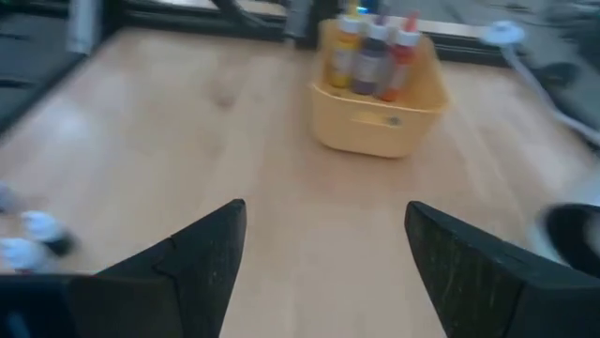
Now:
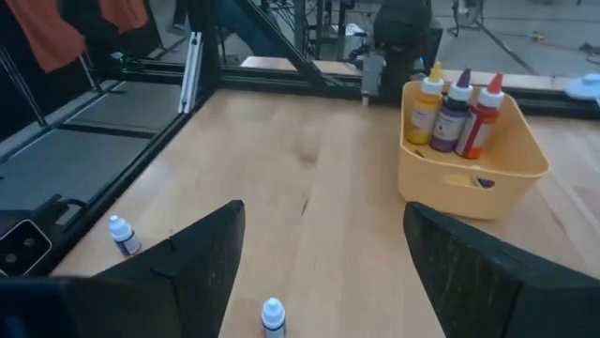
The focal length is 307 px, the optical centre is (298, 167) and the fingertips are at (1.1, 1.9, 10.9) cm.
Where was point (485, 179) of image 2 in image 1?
[393, 117]
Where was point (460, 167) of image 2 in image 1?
[371, 105]
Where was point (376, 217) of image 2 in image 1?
[292, 160]
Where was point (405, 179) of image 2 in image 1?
[319, 120]
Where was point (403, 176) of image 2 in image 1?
[317, 116]
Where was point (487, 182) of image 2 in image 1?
[396, 120]
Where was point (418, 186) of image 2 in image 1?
[333, 127]
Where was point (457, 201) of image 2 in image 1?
[370, 141]
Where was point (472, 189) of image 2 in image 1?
[383, 127]
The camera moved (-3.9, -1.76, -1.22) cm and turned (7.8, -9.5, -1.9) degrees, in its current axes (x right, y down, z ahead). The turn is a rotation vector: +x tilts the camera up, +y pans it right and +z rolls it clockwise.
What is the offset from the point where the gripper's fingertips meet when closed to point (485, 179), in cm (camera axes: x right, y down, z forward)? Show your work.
Same point in image 1: (393, 117)
Lens distortion: small
Without the rotation = (393, 117) rotated by (-7.8, 9.5, 1.9) degrees = (452, 162)
Disparity in x = 452 - 485 = -33 px
Pixels from centre = 452 - 298 = 154 px
Depth = (focal length × move right - pixels from centre × move ahead) / disparity = (307 × (-3.9) - 154 × (-1.22)) / (-33) = (-1197.3 - (-187.88)) / (-33) = -1009.42 / (-33) = 30.6 cm
Right of the camera ≈ 18.8 cm
Down from the camera ≈ 1.2 cm
Offset = (right, down, depth) - fingertips = (18.8, 1.2, 30.6) - (1.1, 1.9, 10.9) = (17.7, -0.7, 19.7) cm
Between the fingers? no
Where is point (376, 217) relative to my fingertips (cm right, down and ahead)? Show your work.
Same point in image 1: (292, 160)
Lens distortion: small
Without the rotation = (292, 160) rotated by (-7.8, 9.5, 1.9) degrees = (343, 203)
Disparity in x = 343 - 376 = -33 px
Pixels from centre = 343 - 298 = 45 px
Depth = (focal length × move right - pixels from centre × move ahead) / disparity = (307 × (-3.9) - 45 × (-1.22)) / (-33) = (-1197.3 - (-54.9)) / (-33) = -1142.4 / (-33) = 34.6 cm
Right of the camera = (x - centre x) × depth / focal length = (376 - 298) × 34.6 / 307 = 8.8 cm
Down from the camera = (y - centre y) × depth / focal length = (217 - 167) × 34.6 / 307 = 5.6 cm
Offset = (right, down, depth) - fingertips = (8.8, 5.6, 34.6) - (1.1, 1.9, 10.9) = (7.7, 3.7, 23.7) cm
Between the fingers? no
